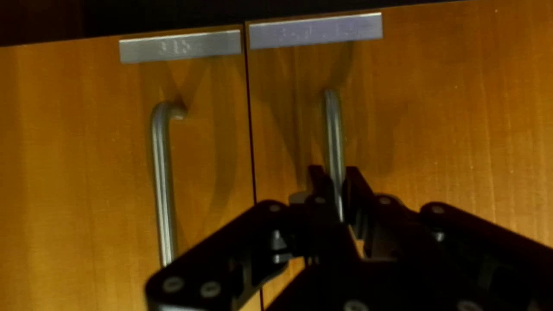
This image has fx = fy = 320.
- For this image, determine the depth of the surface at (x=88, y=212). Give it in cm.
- 20 centimeters
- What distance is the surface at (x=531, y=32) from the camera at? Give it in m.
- 0.17 meters
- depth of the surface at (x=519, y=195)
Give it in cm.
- 18 centimeters
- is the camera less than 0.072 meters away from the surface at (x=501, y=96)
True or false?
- false
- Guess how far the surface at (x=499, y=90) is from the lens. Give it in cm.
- 18 centimeters
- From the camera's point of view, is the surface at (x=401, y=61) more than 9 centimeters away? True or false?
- true
